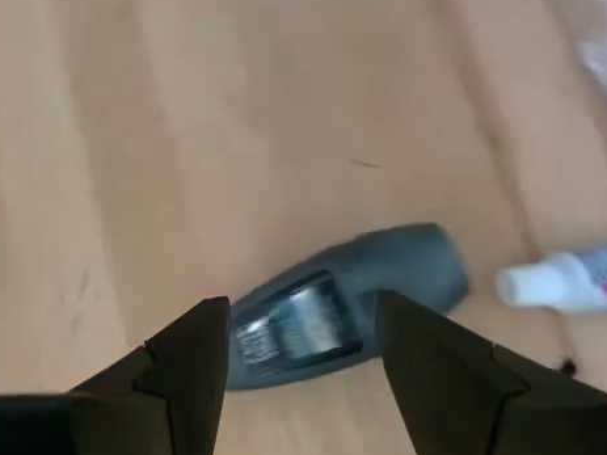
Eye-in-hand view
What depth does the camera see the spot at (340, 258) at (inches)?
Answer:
The depth is 6.5 inches.
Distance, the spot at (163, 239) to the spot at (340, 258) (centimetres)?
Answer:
They're about 8.9 centimetres apart.
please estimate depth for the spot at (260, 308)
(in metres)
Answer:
Looks like 0.168 metres.
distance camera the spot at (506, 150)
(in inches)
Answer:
It's 7.9 inches away.
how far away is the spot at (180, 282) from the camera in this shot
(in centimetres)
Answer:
Maybe 19.7 centimetres.
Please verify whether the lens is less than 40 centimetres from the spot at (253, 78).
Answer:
yes
